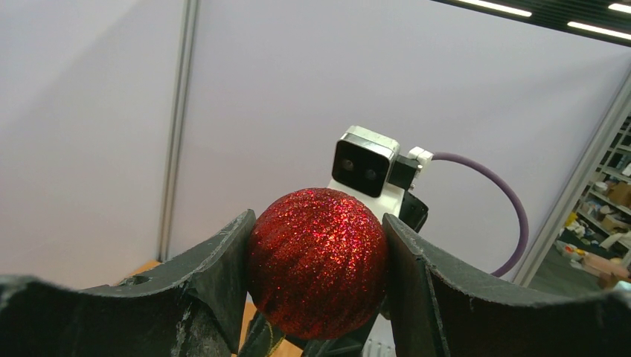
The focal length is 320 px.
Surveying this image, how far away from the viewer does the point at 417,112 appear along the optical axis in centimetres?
76.3

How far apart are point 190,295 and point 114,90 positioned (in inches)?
32.33

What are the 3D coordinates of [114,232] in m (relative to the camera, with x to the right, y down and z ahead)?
(-0.560, 0.137, 0.862)

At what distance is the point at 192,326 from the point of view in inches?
2.67

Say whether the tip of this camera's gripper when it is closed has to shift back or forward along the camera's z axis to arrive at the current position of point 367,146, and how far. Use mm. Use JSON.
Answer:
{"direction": "forward", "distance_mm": 80}

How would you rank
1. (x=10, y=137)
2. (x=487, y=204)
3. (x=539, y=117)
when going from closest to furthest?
1. (x=10, y=137)
2. (x=539, y=117)
3. (x=487, y=204)

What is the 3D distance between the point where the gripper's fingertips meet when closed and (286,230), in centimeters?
4.0

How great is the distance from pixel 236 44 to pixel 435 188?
0.622 meters

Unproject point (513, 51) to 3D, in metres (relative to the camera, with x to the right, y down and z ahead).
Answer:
(0.402, -0.273, 0.668)

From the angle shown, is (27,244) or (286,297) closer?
(286,297)

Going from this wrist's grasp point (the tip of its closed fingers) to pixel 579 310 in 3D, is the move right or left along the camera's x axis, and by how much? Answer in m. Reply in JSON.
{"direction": "right", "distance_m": 0.033}

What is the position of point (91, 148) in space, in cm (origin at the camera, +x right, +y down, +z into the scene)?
(-51.4, -7.5, 71.3)

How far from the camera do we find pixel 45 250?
687 millimetres

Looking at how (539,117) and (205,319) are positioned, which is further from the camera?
(539,117)

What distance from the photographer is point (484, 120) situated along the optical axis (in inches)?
28.60

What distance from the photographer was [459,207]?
787 millimetres

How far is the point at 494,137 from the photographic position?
73.2 cm

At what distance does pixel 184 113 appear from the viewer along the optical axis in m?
0.924

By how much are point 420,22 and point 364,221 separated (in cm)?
71.5

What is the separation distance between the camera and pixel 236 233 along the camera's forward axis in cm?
11.2

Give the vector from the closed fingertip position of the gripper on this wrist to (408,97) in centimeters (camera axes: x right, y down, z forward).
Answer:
(20.6, -21.5, 60.8)

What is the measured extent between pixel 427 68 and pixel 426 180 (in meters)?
0.263

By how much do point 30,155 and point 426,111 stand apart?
819 mm

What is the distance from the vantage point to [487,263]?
0.810m

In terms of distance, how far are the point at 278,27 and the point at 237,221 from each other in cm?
77.1

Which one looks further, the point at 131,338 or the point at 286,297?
the point at 286,297

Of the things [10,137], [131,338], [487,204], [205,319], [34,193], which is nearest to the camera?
[131,338]
